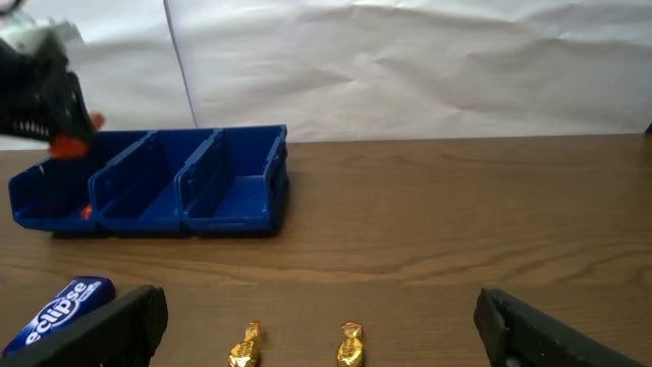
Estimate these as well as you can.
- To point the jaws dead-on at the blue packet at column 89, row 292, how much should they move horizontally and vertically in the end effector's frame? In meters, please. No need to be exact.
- You'd move 0.21 meters to the left and 0.15 meters down.
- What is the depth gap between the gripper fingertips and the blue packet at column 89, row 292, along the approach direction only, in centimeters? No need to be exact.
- Roughly 14 centimeters.
